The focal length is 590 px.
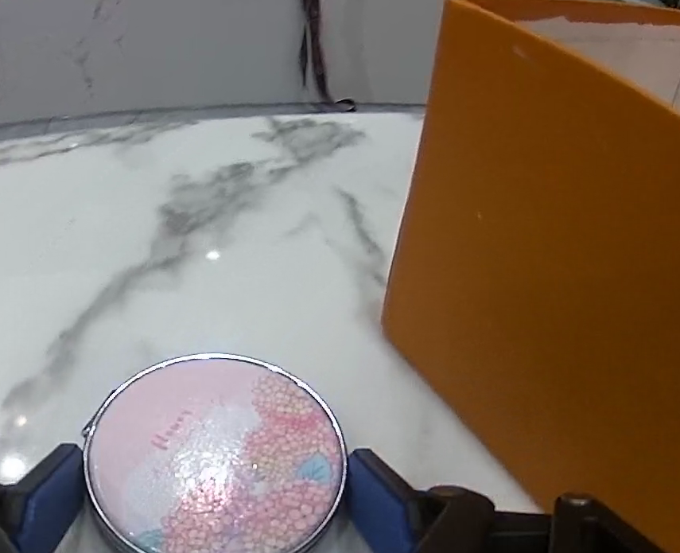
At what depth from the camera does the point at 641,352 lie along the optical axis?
0.131 m

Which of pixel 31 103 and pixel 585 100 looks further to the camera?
pixel 31 103

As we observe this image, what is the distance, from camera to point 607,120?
121mm

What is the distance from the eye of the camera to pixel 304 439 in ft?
0.439

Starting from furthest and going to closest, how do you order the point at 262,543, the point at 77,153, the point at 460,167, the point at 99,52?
the point at 99,52
the point at 77,153
the point at 460,167
the point at 262,543

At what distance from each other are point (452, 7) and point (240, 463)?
123mm

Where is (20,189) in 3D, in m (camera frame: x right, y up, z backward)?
(-0.151, 0.044, -0.255)

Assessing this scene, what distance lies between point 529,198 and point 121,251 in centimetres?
16.1

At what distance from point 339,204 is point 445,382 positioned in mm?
110

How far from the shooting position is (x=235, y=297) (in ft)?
0.718

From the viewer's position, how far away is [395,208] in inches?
10.88

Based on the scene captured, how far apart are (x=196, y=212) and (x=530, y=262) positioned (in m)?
0.155

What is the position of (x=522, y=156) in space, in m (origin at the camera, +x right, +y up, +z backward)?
(0.047, 0.030, -0.144)

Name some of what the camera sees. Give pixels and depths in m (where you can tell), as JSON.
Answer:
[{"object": "orange box", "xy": [624, 293], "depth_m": 0.131}, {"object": "round pink compact mirror", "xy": [215, 484]}]

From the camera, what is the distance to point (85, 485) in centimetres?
11.9

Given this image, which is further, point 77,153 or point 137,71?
point 137,71

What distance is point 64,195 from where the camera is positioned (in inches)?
10.05

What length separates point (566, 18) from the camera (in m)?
0.171
